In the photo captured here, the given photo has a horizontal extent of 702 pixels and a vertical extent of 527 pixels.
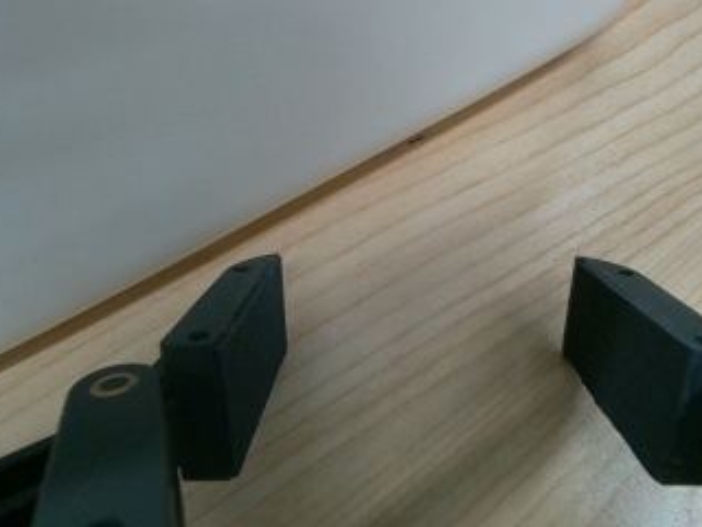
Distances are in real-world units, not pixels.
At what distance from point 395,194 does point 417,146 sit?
0.019m

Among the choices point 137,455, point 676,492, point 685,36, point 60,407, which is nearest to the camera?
point 137,455

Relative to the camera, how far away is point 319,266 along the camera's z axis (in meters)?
0.120

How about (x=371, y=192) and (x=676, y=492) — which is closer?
(x=676, y=492)

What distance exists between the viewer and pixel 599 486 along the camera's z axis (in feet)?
0.303

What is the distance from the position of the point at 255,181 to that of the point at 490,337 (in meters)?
0.064

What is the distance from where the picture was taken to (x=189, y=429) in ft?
0.225

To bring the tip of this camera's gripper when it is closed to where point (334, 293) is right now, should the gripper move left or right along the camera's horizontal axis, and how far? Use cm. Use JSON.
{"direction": "left", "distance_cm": 2.0}

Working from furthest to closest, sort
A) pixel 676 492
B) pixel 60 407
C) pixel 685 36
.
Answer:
pixel 685 36
pixel 60 407
pixel 676 492

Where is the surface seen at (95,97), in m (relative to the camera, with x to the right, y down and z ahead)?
(-0.044, -0.029, 0.086)

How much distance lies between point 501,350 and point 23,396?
0.351 ft

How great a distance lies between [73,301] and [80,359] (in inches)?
0.60

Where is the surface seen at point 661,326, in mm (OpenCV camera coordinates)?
(45, 9, 66)

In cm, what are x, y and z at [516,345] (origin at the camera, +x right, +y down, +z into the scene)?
(3.8, 1.9, 10.8)

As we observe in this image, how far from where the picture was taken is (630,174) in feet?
0.425

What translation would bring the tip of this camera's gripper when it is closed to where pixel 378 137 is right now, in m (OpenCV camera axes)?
(-0.010, -0.039, 0.005)

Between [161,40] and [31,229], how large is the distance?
0.142ft

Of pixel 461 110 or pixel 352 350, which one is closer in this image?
pixel 352 350

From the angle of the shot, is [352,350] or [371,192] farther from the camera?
[371,192]

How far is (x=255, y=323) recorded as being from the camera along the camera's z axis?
0.079 metres

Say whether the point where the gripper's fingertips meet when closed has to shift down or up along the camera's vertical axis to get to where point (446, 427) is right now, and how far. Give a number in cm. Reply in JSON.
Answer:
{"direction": "down", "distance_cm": 2.7}

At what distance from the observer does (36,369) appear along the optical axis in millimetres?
111

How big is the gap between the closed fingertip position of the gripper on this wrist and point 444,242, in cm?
1.8

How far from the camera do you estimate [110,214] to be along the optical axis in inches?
3.85

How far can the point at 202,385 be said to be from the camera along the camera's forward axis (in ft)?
0.219

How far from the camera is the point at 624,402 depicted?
0.074m

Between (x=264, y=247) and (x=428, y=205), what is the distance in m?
0.045
